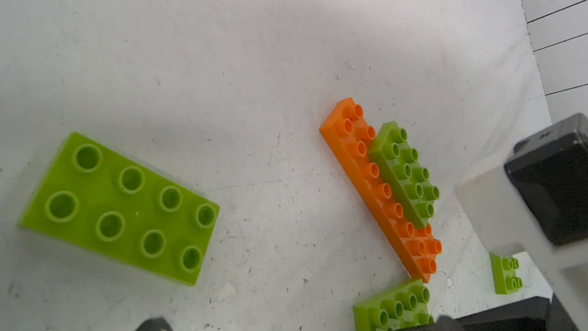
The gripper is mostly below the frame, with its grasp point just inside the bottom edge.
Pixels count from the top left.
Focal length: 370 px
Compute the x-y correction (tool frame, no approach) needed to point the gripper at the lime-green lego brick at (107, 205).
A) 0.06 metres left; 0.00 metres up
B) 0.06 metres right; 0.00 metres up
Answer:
A
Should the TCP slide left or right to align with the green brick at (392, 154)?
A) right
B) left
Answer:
A
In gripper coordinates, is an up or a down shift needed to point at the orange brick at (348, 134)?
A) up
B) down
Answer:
B
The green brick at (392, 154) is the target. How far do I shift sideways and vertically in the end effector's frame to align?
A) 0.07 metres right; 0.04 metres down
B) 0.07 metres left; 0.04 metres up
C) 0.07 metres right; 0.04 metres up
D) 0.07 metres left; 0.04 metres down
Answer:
A
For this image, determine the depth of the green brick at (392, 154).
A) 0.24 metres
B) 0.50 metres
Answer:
A
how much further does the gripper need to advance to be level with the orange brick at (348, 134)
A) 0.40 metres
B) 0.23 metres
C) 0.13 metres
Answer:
C
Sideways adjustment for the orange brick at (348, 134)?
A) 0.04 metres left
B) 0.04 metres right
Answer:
B
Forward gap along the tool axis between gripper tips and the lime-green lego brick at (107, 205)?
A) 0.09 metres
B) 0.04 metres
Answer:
B
